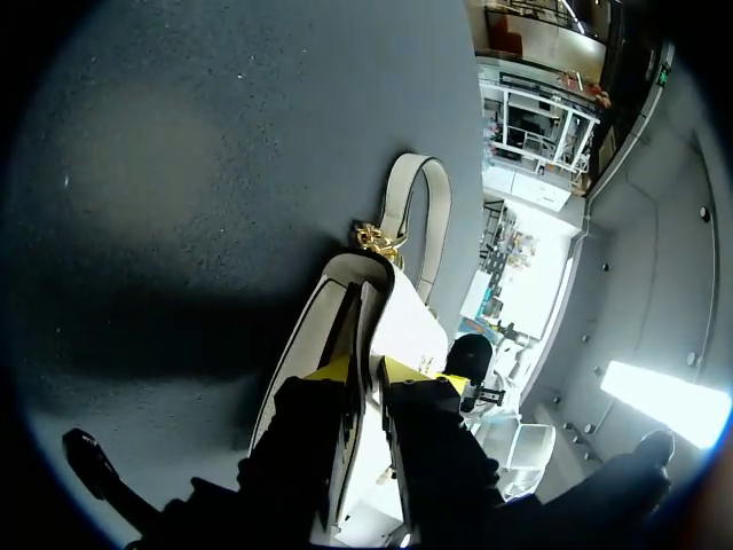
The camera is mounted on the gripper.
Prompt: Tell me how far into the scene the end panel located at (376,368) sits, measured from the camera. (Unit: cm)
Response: About 10.7 cm.

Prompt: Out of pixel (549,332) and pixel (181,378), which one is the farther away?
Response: It would be pixel (549,332).

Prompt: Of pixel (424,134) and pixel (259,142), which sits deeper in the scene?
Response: That would be pixel (424,134).

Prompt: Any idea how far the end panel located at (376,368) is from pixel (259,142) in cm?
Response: Roughly 10.5 cm in a straight line.

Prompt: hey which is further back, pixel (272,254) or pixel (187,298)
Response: Pixel (272,254) is more distant.

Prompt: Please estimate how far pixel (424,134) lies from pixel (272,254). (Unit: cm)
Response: My estimate is 14.9 cm.

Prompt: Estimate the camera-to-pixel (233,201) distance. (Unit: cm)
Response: It's about 6.9 cm away.

